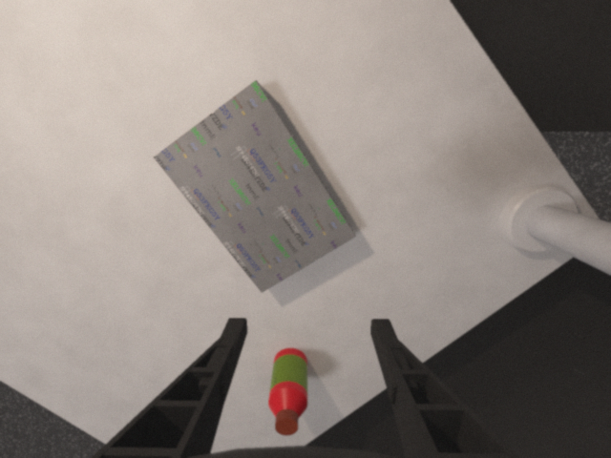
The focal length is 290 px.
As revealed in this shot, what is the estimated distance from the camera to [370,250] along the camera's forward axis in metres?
0.416

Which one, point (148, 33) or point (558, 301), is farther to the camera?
point (558, 301)

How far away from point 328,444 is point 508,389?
1.340 ft

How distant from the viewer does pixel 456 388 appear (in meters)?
0.548

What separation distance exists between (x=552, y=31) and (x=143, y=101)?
659mm

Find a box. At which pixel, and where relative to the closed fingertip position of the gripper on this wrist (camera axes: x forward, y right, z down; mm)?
(256,189), offset (240, -60, -84)

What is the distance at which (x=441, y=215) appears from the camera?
40.0 centimetres

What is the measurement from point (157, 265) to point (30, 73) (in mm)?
272

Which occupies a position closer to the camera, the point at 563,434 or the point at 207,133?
the point at 207,133

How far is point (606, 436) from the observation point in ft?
1.207

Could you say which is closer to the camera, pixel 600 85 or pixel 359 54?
pixel 359 54

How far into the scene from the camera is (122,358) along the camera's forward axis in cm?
47.4

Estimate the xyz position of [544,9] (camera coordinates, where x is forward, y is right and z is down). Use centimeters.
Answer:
(48.0, 39.3, -36.1)

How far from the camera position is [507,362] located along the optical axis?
0.516 m

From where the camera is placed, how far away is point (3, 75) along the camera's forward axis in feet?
1.133

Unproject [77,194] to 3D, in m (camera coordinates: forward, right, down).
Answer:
(0.390, -0.304, -0.046)

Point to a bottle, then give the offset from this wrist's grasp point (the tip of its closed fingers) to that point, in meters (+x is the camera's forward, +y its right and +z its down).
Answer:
(288,389), offset (0.282, -0.024, 0.179)

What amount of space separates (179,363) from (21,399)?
2.035 m

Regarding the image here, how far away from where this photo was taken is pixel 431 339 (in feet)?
1.521
